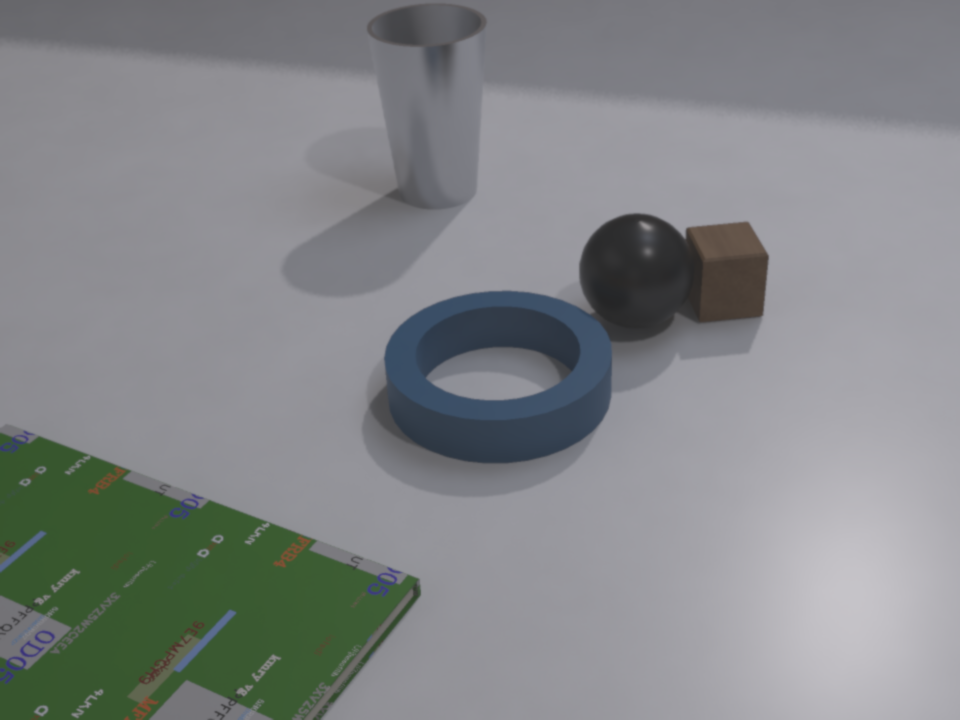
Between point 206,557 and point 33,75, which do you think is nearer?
point 206,557

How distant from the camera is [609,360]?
0.59 meters

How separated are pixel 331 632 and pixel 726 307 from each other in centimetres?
27.6

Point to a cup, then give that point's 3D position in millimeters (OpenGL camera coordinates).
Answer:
(431, 98), at (-27, 144, -716)

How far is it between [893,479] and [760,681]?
131 millimetres

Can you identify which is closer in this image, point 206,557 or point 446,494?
point 206,557

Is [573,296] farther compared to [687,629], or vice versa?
[573,296]

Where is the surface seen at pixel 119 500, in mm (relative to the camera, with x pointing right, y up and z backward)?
(-151, -59, -545)

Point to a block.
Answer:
[727,272]

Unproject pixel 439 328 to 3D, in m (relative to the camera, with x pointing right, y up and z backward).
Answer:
(-0.019, 0.015, -0.622)

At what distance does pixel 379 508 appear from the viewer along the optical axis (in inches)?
21.59

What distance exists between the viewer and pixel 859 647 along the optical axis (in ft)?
1.56

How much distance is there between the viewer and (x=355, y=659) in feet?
1.56

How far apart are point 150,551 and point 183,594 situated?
30 mm

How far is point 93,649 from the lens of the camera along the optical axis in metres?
0.48

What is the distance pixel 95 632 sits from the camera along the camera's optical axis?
1.586 feet

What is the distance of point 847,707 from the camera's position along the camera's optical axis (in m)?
0.45

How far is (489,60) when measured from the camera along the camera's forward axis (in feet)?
3.11

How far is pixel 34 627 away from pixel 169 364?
0.608 feet
